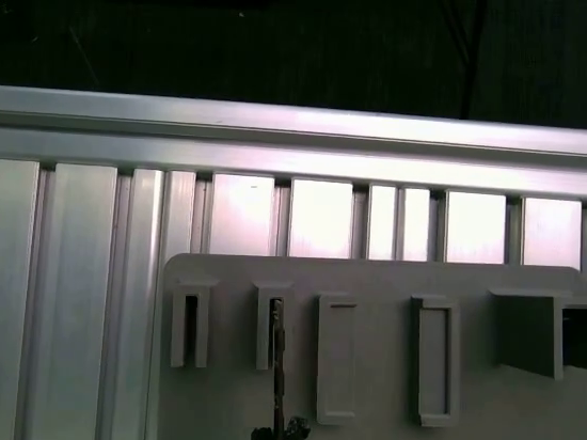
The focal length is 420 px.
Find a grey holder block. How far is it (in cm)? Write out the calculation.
Position in the image: (435, 314)
Endpoints: (435, 296), (439, 426)
Span in the image = sqrt((439 - 435)^2 + (426 - 296)^2) = 130 px
True span ≈ 5.9 cm
Distance = focal length * true span / span in the image = 420 * 5.9 / 130 = 19.1 cm
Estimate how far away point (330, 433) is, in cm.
20.1
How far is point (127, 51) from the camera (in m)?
1.049
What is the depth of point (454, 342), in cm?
19.2
